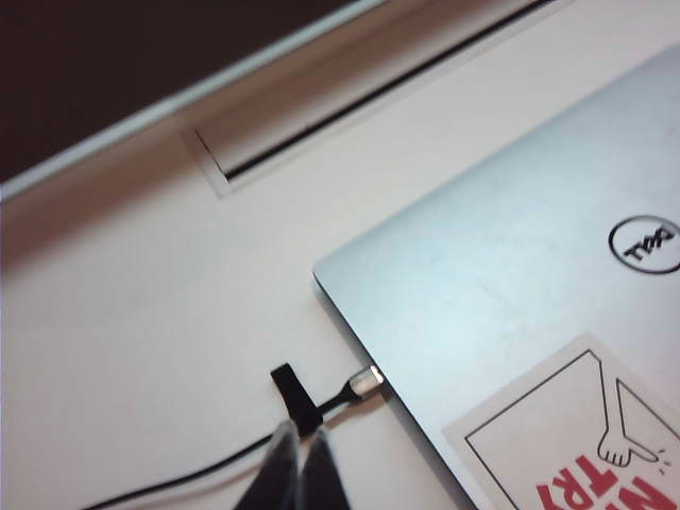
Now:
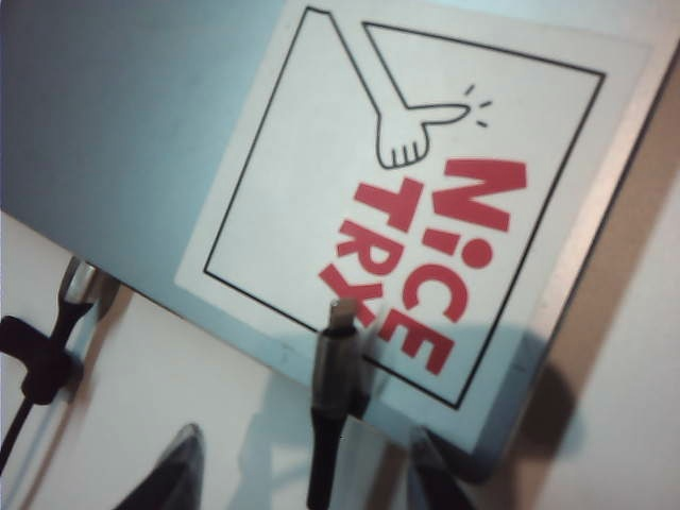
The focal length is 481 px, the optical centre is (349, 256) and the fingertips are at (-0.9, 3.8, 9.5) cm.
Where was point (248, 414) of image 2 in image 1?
out of view
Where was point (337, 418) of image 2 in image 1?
out of view
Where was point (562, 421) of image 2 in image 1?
out of view
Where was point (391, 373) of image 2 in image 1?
out of view
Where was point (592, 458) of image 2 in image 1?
out of view
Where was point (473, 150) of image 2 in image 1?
[652, 481]
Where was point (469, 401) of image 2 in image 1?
out of view
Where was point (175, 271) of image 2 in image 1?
[445, 425]
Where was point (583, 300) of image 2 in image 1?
out of view
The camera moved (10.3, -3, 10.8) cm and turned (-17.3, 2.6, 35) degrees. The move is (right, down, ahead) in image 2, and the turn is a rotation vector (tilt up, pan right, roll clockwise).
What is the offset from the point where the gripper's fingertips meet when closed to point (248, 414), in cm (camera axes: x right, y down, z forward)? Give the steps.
In image 1: out of view, so can't triangulate
Estimated depth ≈ 14.6 cm
Right of the camera = (x − centre x) × depth ÷ focal length = (248 − 349) × 14.6 ÷ 481 = -3.1 cm
Down from the camera = (y − centre y) × depth ÷ focal length = (414 − 256) × 14.6 ÷ 481 = 4.8 cm
From the fingertips = (right, down, depth) − fingertips = (-3.1, 4.8, 14.6) − (-0.9, 3.8, 9.5) = (-2.2, 1.0, 5.1) cm
Between the fingers? no
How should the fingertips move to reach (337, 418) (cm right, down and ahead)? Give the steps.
In image 1: out of view, so can't triangulate
Estimated depth ≈ 10.7 cm
Right of the camera = (x − centre x) × depth ÷ focal length = (337 − 349) × 10.7 ÷ 481 = -0.3 cm
Down from the camera = (y − centre y) × depth ÷ focal length = (418 − 256) × 10.7 ÷ 481 = 3.6 cm
From the fingertips = (right, down, depth) − fingertips = (-0.3, 3.6, 10.7) − (-0.9, 3.8, 9.5) = (0.6, -0.2, 1.2) cm
Between the fingers? maybe
